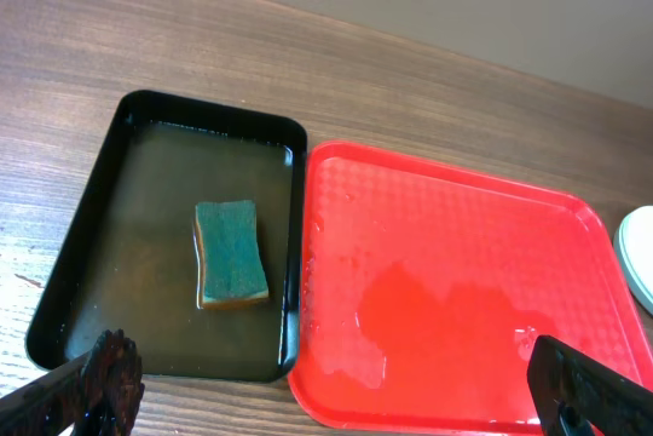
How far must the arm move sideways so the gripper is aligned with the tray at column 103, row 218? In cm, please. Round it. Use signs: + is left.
21

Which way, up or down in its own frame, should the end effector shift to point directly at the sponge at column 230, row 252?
down

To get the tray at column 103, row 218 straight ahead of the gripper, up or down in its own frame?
down

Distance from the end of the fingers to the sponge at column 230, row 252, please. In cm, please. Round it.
26

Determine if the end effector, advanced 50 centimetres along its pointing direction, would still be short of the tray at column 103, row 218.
No.

